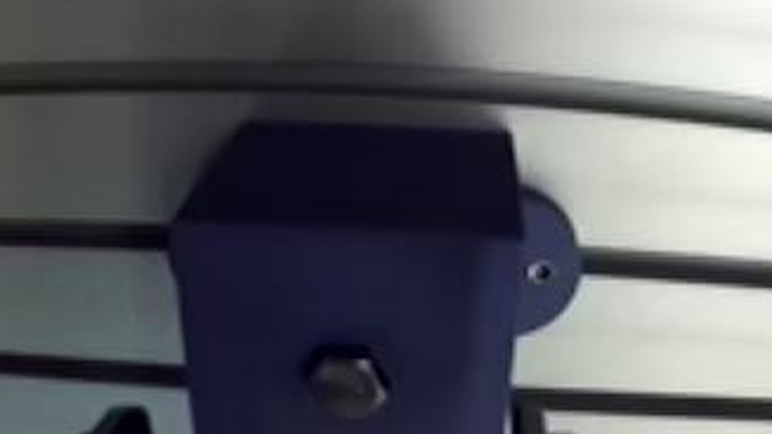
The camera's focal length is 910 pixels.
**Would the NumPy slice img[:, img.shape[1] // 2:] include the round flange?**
Yes.

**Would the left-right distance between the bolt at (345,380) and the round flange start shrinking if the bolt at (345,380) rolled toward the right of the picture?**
Yes.

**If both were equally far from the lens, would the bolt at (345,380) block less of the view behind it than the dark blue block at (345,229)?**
Yes.

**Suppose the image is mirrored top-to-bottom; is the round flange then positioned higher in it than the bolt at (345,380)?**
No.

